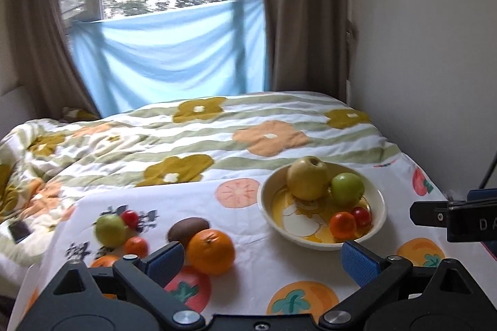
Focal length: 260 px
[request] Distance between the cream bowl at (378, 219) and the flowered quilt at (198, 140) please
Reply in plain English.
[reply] The estimated distance from the flowered quilt to the cream bowl is 802 millimeters.
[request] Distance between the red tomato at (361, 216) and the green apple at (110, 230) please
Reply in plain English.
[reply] The estimated distance from the green apple to the red tomato at (361, 216) is 372 millimeters.
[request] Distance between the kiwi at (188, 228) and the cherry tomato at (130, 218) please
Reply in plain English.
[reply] The estimated distance from the cherry tomato at (130, 218) to the kiwi is 115 millimeters.
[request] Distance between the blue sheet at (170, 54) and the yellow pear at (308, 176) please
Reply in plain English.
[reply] The estimated distance from the yellow pear to the blue sheet is 1468 millimeters.
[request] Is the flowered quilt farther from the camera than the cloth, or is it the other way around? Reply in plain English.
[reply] Between the flowered quilt and the cloth, the object deeper in the scene is the flowered quilt.
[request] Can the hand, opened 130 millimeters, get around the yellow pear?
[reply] Yes.
